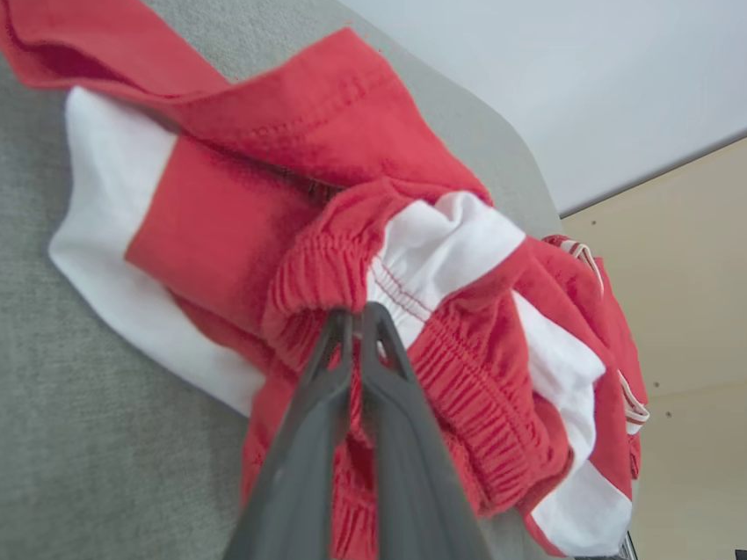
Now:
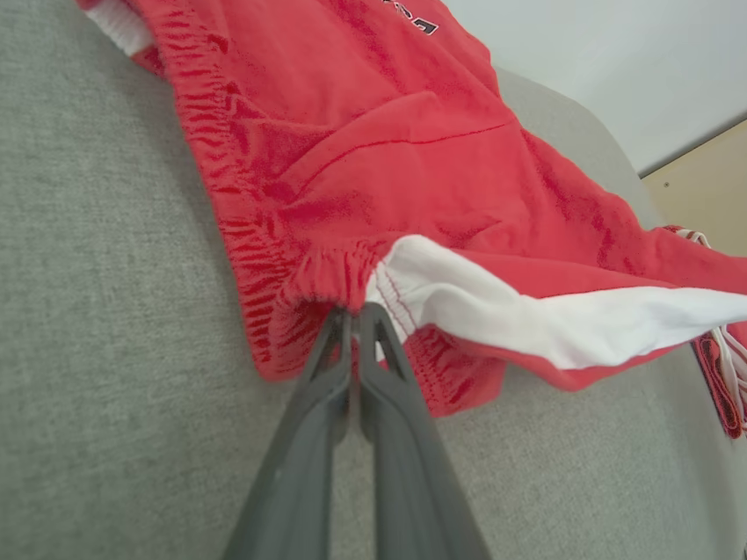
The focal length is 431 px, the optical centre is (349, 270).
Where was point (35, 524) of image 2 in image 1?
out of view
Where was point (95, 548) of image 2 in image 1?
out of view
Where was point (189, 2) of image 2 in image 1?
out of view
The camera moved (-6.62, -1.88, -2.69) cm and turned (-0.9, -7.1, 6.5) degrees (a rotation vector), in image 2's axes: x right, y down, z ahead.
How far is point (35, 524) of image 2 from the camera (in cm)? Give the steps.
Same point in image 1: out of view, so can't triangulate
Depth ≈ 7.7 cm
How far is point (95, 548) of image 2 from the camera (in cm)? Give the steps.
Same point in image 1: out of view, so can't triangulate
Depth ≈ 8.0 cm
